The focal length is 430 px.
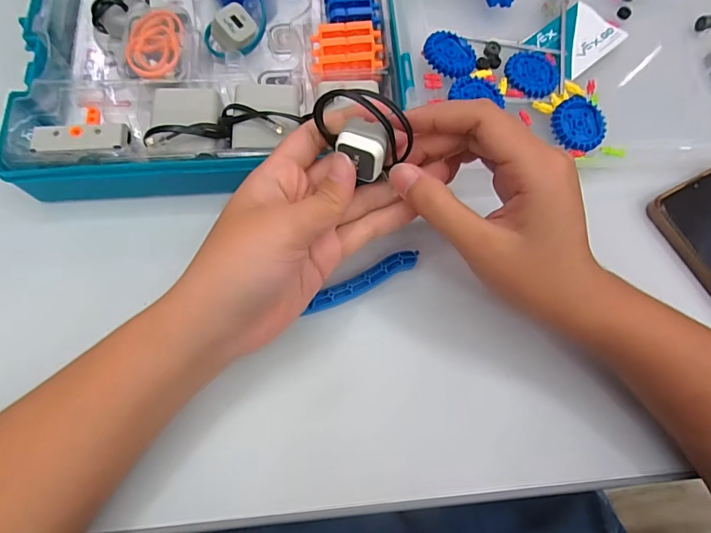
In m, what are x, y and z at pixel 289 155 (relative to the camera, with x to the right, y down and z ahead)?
(-0.034, -0.058, 0.220)

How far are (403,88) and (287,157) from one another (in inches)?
4.63

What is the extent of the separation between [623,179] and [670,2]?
7.18 inches

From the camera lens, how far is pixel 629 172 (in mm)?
306

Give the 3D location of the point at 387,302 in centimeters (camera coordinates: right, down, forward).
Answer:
(2.2, 2.4, 28.3)

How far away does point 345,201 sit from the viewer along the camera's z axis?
218mm

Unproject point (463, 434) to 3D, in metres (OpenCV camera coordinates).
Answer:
(0.068, 0.107, 0.270)

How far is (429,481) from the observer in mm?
265

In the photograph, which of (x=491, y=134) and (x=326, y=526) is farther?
(x=326, y=526)

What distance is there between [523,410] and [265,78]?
299mm

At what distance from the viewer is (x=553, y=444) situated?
0.850ft

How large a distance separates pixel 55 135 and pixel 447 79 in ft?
0.851

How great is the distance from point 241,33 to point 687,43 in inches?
14.00

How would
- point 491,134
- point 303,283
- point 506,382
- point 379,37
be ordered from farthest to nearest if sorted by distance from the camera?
1. point 379,37
2. point 506,382
3. point 303,283
4. point 491,134

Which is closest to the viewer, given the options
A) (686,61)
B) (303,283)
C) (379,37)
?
(303,283)

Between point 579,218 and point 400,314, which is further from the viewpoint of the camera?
point 400,314

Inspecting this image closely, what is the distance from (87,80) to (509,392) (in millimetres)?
372

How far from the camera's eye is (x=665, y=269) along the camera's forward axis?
0.976ft

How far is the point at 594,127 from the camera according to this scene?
0.302 meters

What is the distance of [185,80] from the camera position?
0.290m

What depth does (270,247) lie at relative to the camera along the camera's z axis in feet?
0.640

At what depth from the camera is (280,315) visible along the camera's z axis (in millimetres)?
224
